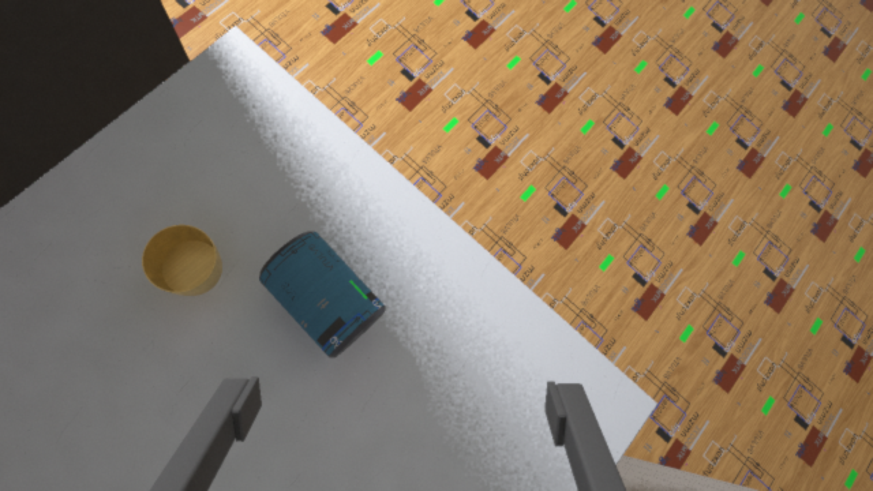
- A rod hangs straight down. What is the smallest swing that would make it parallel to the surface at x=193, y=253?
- 90 degrees
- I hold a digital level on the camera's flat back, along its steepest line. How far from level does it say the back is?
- 17 degrees
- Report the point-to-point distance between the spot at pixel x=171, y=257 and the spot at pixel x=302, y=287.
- 16 centimeters
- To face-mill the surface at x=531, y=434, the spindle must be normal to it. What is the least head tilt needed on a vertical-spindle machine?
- 0 degrees
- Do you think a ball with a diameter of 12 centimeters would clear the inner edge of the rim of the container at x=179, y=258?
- no
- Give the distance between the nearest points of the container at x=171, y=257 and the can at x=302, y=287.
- 4 centimeters
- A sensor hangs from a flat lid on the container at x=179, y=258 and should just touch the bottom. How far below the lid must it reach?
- 4 centimeters
